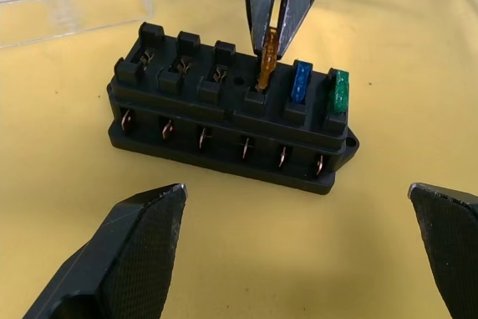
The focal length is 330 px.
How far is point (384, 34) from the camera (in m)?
0.208
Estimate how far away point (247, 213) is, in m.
0.131
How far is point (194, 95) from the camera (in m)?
0.125
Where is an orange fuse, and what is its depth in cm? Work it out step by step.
Pixel: (267, 66)
Opposite edges: (263, 90), (274, 28)
Size in pixels = sqrt((274 - 263)^2 + (90 - 28)^2) = 63 px
Physical size: about 2.2 cm
Depth = focal length * physical size / size in pixels = 330 * 2.2 / 63 = 11.5 cm
